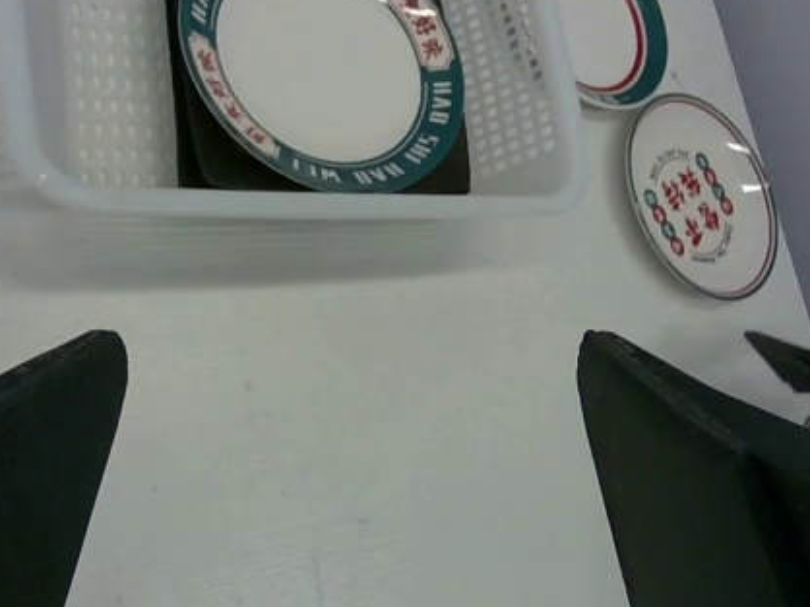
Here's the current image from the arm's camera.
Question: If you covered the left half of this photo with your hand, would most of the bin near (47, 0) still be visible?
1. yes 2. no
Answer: 2. no

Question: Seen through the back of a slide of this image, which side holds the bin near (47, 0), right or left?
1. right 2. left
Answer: 1. right

